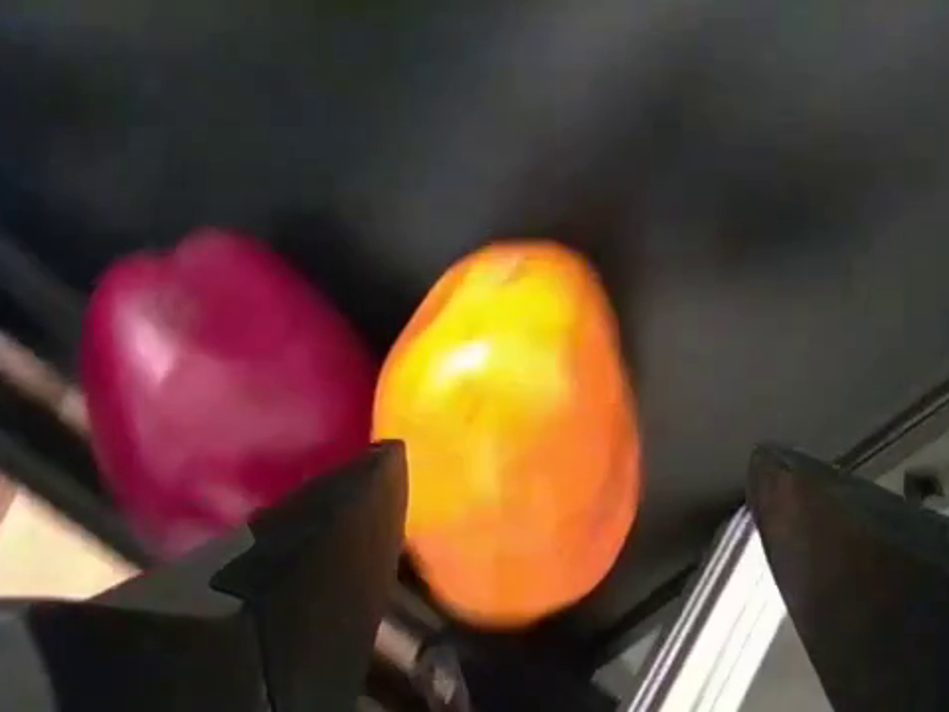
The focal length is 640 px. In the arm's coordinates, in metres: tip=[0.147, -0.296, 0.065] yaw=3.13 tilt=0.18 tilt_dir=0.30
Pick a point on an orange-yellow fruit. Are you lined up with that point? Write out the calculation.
Orange-yellow fruit: at (509, 428)
Where the gripper would land: (611, 325)
Offset right in the picture ≈ -0.021 m
Offset up in the picture ≈ -0.011 m
Picture right, in the arm's axes = (cos(yaw), sin(yaw)) = (cos(3.13), sin(3.13)) = (-1.000, 0.012)
Picture up, in the arm's axes = (-sin(yaw), cos(yaw)) = (-0.012, -1.000)
Move = offset right · picture right + offset up · picture up = -0.021 · (-1.000, 0.012) + (-0.011) · (-0.012, -1.000) = (0.021, 0.011) m
Goal = tip + move = (0.147, -0.296) + (0.021, 0.011) = (0.168, -0.285) m
Length of the move = √(0.021² + 0.011²) = 0.024 m
Lined up (within 0.02 m)? 0.024 ≥ 0.02, so no
